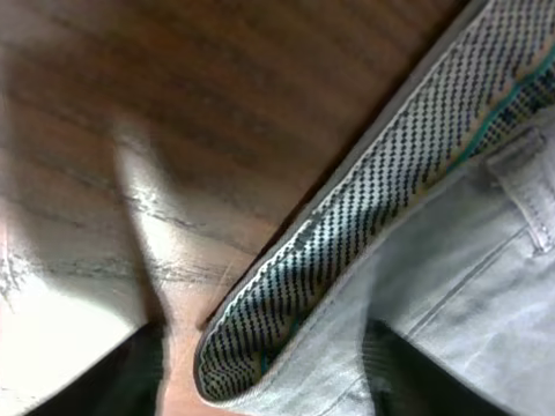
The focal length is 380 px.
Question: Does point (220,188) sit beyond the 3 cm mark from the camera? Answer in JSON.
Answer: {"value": true}

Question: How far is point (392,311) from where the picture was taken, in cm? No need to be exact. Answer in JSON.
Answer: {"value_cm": 10}

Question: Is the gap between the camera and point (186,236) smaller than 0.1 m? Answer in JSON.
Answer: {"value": true}

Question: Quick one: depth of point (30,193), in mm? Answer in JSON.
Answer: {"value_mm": 68}

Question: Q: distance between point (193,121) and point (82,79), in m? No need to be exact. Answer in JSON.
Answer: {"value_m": 0.02}

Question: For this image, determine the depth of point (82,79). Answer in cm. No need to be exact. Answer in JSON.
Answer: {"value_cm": 6}

